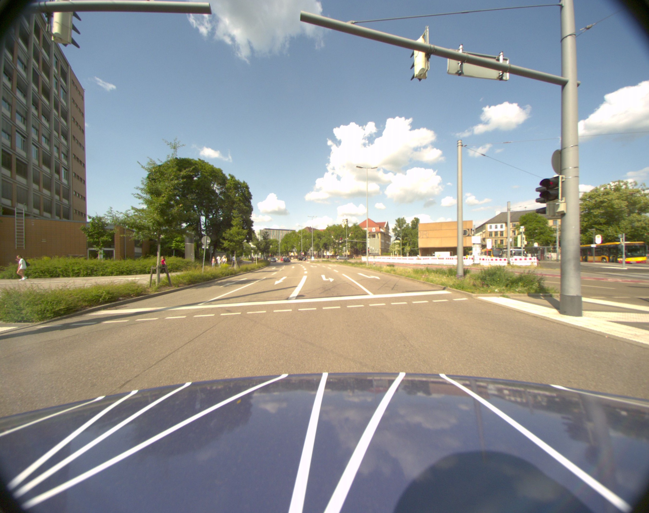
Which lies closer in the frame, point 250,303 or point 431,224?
point 250,303

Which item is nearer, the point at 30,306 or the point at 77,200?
the point at 30,306

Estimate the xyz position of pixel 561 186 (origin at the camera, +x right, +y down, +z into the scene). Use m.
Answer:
(5.14, -1.58, 4.96)

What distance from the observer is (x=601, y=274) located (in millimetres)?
16608

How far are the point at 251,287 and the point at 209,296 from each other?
2.70m

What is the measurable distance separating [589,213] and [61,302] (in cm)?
10128

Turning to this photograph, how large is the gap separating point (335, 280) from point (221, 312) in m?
8.75

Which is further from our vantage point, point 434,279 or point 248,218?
point 248,218

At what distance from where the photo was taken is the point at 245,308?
761 cm

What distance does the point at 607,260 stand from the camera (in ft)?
101

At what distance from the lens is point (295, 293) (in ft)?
33.6

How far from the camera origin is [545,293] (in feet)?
27.5

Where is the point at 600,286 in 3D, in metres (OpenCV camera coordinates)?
(12.97, 1.29, 10.78)

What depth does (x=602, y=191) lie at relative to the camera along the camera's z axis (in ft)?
196

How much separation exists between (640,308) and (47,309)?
16919 millimetres

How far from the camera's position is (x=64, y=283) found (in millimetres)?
14582

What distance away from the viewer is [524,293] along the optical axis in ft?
26.3

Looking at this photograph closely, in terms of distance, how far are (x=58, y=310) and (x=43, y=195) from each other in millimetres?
46388

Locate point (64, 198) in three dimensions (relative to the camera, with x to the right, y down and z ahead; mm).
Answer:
(-46930, -10892, 40987)

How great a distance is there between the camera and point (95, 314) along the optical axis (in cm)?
725

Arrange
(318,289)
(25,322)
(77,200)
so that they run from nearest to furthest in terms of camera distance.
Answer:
(25,322), (318,289), (77,200)

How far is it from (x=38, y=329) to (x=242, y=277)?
13.1 m

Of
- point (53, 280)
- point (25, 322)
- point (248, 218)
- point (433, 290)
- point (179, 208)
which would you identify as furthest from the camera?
point (248, 218)
